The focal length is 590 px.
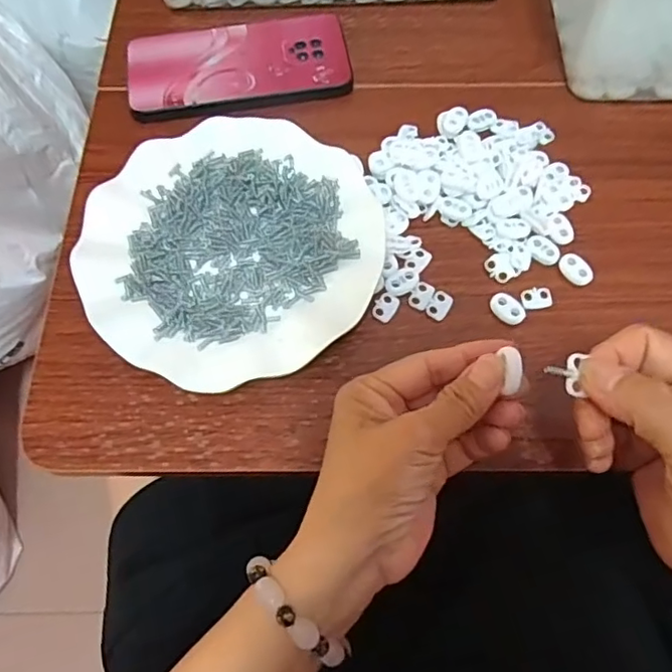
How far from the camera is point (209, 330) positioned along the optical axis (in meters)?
0.349

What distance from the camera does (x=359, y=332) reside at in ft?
1.186

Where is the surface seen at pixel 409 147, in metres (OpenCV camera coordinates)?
(0.050, -0.127, 0.396)

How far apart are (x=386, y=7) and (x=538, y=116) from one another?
0.163m

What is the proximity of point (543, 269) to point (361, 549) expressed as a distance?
0.218 metres

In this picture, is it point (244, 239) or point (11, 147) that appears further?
point (11, 147)

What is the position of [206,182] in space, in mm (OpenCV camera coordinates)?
(-86, -102, 391)

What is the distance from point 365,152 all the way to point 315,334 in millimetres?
149

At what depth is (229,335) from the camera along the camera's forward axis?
34.8 cm

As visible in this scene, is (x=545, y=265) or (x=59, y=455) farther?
(x=545, y=265)

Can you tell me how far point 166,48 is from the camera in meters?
0.445

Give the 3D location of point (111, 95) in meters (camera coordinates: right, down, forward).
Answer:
(-0.169, -0.181, 0.441)

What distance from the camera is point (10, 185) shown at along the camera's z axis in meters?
0.650

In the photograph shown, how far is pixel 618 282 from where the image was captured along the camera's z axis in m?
0.370

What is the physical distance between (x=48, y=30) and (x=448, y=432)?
0.746 meters

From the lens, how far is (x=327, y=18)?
1.495ft

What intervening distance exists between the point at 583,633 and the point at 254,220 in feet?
1.126

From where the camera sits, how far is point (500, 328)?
358 mm

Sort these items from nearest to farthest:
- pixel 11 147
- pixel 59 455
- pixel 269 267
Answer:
1. pixel 59 455
2. pixel 269 267
3. pixel 11 147

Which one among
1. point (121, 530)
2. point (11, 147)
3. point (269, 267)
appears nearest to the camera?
point (269, 267)

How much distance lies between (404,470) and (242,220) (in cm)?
21.1

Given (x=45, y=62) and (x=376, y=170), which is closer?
(x=376, y=170)

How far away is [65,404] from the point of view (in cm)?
34.4
